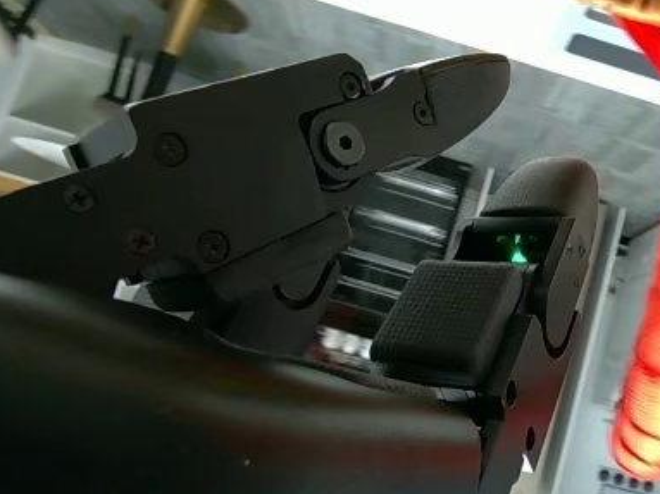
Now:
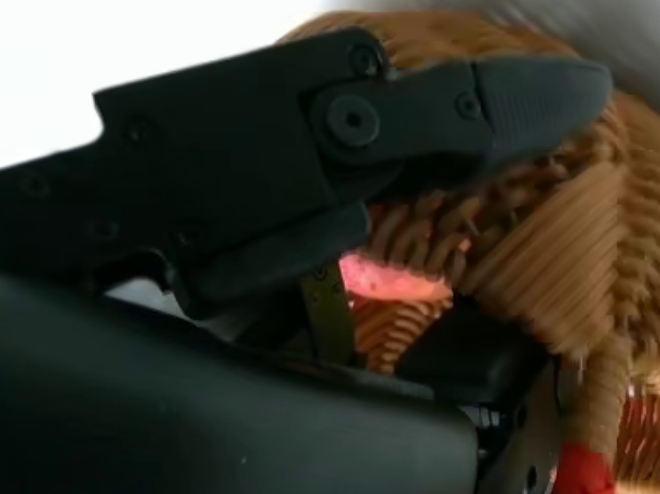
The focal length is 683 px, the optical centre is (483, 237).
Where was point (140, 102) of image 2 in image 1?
on the gripper
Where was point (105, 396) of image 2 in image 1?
on the gripper
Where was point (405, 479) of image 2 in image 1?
on the gripper
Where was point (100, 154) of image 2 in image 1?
on the gripper
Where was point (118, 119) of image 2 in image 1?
on the gripper
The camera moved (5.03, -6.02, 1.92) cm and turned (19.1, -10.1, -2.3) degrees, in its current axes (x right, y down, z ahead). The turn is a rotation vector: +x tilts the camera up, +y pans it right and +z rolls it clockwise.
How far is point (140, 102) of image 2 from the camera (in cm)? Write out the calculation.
Match in image 1: it moves with the camera, so can't triangulate
Depth by eye ≈ 7.0 cm
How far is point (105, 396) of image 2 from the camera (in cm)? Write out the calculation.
Match in image 1: it moves with the camera, so can't triangulate
Depth by eye ≈ 5.2 cm
